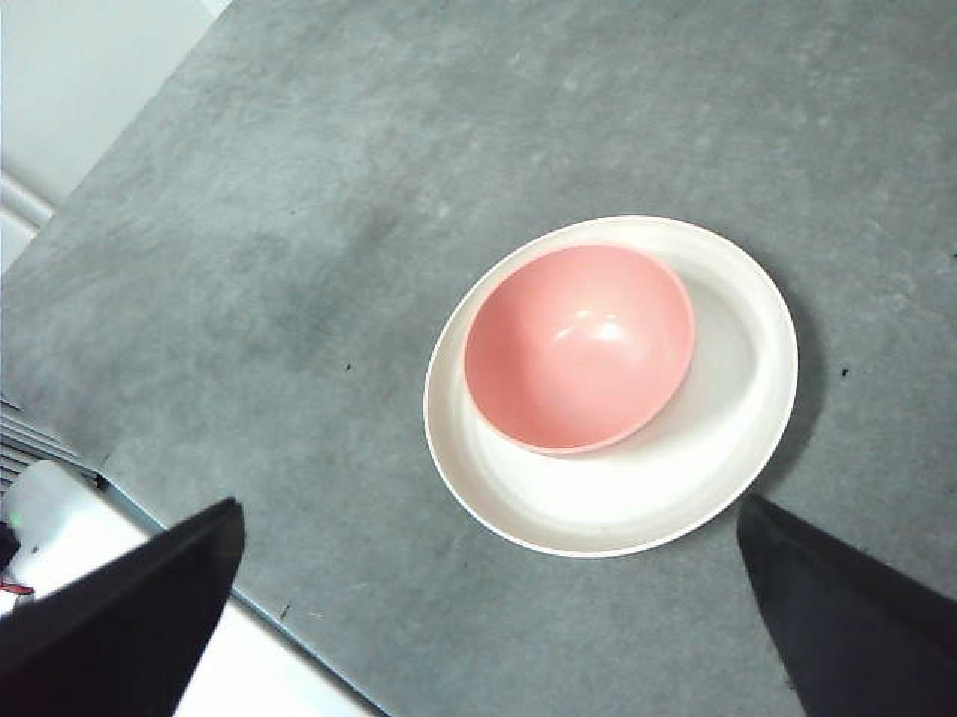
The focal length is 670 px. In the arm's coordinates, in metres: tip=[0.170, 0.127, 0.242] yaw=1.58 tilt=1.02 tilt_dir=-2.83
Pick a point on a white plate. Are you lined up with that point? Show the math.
White plate: pixel (630, 496)
Spot straight below the gripper: (711, 687)
Error right in the image ~ -0.024 m
Error up in the image ~ 0.087 m
Image right, in the arm's axes = (cos(yaw), sin(yaw)) = (cos(1.58), sin(1.58)) = (-0.009, 1.000)
Image up, in the arm's axes = (-sin(yaw), cos(yaw)) = (-1.000, -0.009)
Move = error right * image right + error up * image up = -0.024 * (-0.009, 1.000) + 0.087 * (-1.000, -0.009) = (-0.087, -0.025) m
New position = tip + move = (0.170, 0.127) + (-0.087, -0.025) = (0.083, 0.102) m
Distance to move = sqrt((-0.087)**2 + (-0.025)**2) = 0.091 m
Lined up (within 0.02 m)? 0.091 >= 0.02, so no
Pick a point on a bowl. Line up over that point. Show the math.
Bowl: pixel (579, 344)
Spot straight below the gripper: (711, 687)
Error right in the image ~ -0.042 m
Error up in the image ~ 0.182 m
Image right, in the arm's axes = (cos(yaw), sin(yaw)) = (cos(1.58), sin(1.58)) = (-0.009, 1.000)
Image up, in the arm's axes = (-sin(yaw), cos(yaw)) = (-1.000, -0.009)
Move = error right * image right + error up * image up = -0.042 * (-0.009, 1.000) + 0.182 * (-1.000, -0.009) = (-0.182, -0.044) m
New position = tip + move = (0.170, 0.127) + (-0.182, -0.044) = (-0.012, 0.083) m
Distance to move = sqrt((-0.182)**2 + (-0.044)**2) = 0.187 m
Lined up already (within 0.02 m)? 0.187 >= 0.02, so no
